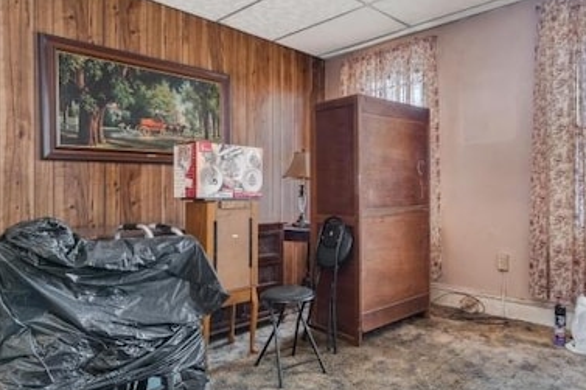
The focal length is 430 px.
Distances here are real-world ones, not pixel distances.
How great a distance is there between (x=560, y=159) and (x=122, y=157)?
3.36 metres

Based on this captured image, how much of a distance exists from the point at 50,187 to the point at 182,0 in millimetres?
1761

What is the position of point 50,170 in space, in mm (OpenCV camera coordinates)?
(-1660, -163, 3070)

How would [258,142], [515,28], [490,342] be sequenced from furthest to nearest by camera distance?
1. [258,142]
2. [515,28]
3. [490,342]

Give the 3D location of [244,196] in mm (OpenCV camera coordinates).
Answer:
(-323, 17, 2987)

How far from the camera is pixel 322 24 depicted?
158 inches

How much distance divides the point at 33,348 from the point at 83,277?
24 centimetres

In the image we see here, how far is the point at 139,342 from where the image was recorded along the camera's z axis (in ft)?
4.87

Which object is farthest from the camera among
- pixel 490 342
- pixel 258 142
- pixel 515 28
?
pixel 258 142

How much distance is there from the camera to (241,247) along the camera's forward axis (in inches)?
118

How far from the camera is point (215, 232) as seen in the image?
2838 millimetres

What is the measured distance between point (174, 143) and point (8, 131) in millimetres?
1149

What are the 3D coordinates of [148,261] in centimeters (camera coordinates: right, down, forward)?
(-51, 24, 156)

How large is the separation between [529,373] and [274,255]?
208 centimetres

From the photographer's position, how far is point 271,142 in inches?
177

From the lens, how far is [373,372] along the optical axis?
2.57 m

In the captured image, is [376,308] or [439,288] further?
[439,288]

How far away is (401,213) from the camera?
11.0 ft

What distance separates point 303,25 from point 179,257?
10.1ft

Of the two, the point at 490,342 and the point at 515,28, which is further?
the point at 515,28

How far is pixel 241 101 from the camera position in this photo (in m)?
4.23

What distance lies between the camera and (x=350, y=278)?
3.07 m

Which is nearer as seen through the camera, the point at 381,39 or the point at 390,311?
the point at 390,311
